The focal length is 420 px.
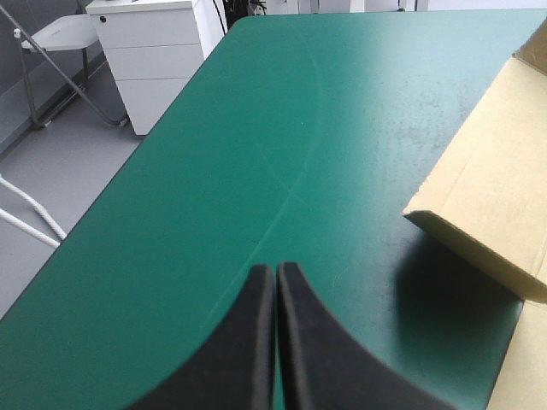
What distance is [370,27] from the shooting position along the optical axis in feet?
2.19

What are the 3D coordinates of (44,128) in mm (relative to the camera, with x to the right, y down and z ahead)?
(-1162, -286, 2198)

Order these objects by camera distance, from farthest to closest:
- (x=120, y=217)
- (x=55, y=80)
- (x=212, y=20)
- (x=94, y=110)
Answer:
(x=55, y=80), (x=94, y=110), (x=212, y=20), (x=120, y=217)

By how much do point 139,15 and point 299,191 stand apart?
1.46 meters

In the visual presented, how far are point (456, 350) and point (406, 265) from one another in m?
0.07

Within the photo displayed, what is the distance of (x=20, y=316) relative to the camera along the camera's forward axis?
333 mm

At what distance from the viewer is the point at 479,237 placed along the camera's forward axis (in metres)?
0.26

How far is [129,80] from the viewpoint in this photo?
1.81 m

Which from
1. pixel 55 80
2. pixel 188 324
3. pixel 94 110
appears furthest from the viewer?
pixel 55 80

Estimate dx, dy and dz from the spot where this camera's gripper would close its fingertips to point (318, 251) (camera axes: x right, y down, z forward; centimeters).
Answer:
(3.8, 2.4, 22.7)

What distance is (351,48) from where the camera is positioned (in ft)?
2.03

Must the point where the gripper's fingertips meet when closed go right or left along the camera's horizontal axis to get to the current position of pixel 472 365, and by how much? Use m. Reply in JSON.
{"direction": "right", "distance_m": 0.124}

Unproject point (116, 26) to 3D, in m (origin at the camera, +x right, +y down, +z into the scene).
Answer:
(-0.596, -0.610, 1.653)

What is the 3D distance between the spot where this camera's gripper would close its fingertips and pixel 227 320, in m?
0.04

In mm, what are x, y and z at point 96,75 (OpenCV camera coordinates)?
(-1073, -669, 2622)

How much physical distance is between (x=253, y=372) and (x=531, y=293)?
0.893 feet

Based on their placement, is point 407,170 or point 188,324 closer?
point 188,324

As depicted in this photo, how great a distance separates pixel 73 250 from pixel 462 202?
0.32 meters

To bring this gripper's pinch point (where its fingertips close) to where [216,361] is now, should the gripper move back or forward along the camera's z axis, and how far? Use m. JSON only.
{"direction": "back", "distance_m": 0.048}

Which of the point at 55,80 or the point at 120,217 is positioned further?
the point at 55,80

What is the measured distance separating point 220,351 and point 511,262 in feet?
0.76

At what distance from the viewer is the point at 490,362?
0.27m

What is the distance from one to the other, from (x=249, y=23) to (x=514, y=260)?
2.004 feet

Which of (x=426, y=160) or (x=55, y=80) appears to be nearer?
(x=426, y=160)

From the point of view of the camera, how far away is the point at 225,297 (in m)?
0.32

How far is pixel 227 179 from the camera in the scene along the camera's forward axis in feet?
1.41

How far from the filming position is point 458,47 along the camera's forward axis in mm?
583
